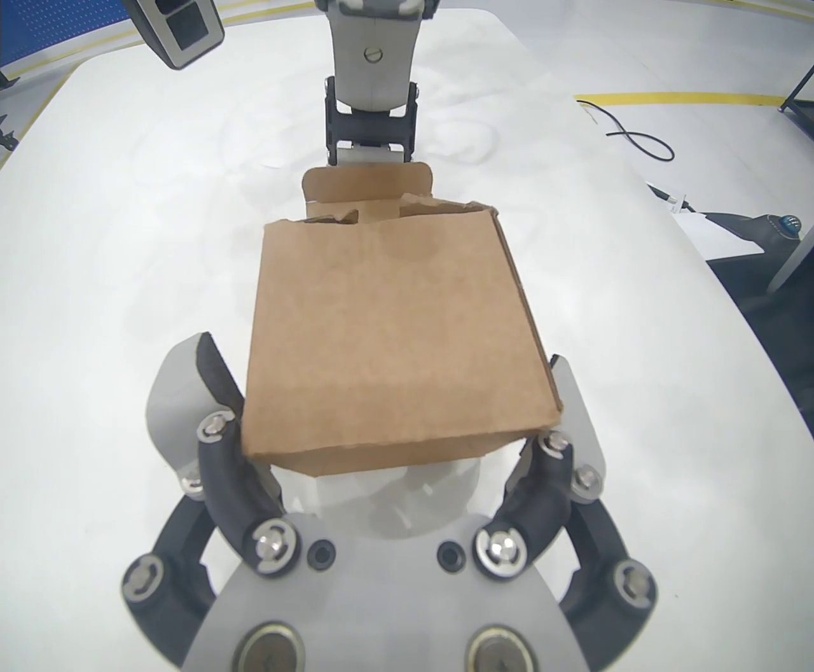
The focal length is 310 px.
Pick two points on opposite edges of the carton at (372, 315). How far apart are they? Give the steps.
Actual span ≈ 8.2 cm
Opposite edges: (253, 329), (524, 298)
Span in pixels = √((524 − 253)² + (329 − 298)²) = 273 px
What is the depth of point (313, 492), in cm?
14.1
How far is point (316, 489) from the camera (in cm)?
14.1
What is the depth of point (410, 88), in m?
0.153
